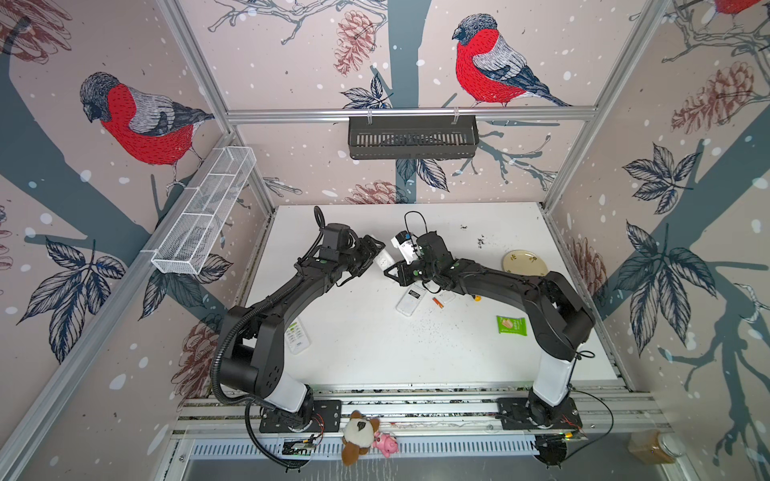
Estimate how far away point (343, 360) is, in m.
0.840
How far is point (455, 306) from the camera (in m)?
0.943
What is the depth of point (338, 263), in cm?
69.8
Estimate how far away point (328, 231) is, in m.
0.693
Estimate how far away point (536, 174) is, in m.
1.162
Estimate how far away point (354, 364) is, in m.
0.831
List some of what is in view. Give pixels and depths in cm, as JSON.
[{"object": "green snack packet", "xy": [515, 325], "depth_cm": 88.4}, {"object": "brown white plush dog", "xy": [359, 431], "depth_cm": 69.3}]
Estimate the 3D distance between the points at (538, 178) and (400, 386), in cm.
93.1
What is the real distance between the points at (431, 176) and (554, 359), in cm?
80.7
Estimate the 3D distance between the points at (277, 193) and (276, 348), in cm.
88.6
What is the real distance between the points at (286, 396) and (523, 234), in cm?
95.9
